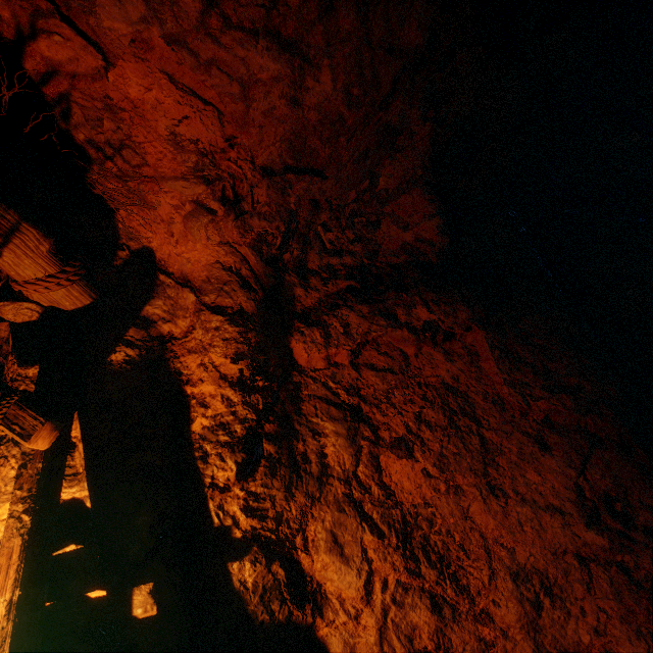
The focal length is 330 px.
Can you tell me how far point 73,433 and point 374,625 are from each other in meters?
2.67

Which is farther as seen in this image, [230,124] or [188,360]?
[188,360]

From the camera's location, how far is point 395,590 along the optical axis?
2344 millimetres

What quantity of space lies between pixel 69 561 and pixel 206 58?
10.7 feet

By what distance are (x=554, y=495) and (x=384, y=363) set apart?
1552mm

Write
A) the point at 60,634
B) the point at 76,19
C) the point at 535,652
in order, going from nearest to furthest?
1. the point at 76,19
2. the point at 60,634
3. the point at 535,652

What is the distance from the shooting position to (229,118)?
7.47 feet

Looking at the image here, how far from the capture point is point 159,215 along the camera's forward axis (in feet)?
8.64

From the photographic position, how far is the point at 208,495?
2428 millimetres

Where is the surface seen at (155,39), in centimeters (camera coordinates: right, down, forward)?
(-99, -166, 189)

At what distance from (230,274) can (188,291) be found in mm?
412

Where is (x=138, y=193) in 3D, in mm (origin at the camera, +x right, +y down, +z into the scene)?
(-1476, -1044, 2561)

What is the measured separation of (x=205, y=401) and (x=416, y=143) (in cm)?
288

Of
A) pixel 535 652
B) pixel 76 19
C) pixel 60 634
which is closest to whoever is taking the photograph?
pixel 76 19

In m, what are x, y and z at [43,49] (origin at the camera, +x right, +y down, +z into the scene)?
(-1.60, -1.57, 1.85)

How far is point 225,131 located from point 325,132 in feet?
2.56

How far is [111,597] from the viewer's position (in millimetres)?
1988

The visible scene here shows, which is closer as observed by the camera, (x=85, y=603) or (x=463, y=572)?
(x=85, y=603)

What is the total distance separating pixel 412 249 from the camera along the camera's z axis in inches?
128

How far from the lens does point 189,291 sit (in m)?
2.83

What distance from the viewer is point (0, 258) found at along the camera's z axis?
2.01 m

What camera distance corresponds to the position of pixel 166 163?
232cm

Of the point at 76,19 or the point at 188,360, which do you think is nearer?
the point at 76,19
